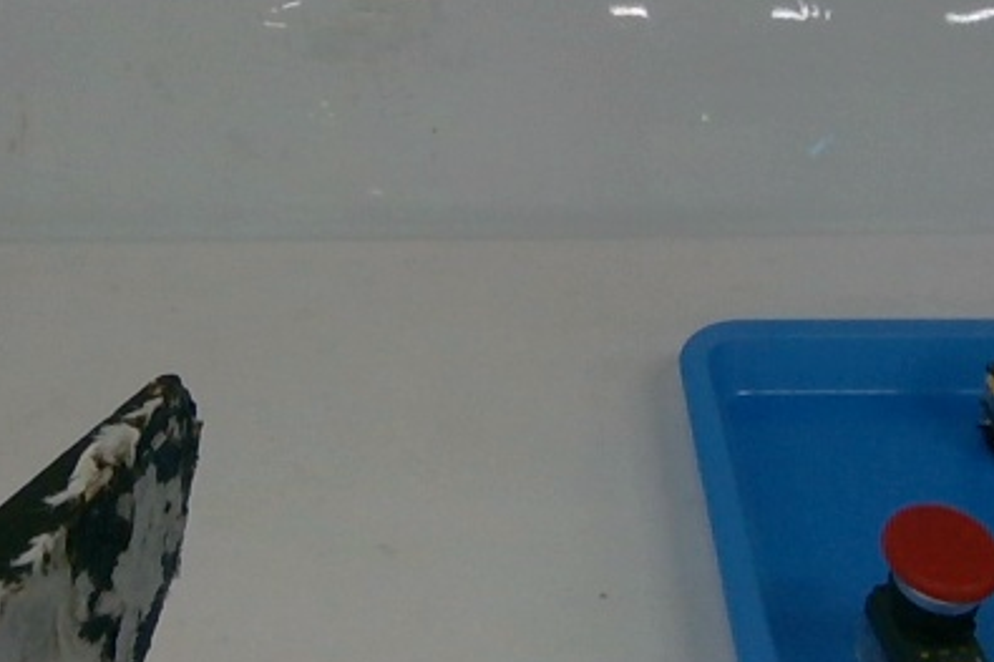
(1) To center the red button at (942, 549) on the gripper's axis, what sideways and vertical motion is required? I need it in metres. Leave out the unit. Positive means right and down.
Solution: [0.124, 0.201]
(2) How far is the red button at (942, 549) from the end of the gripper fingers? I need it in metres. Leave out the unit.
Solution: 0.279
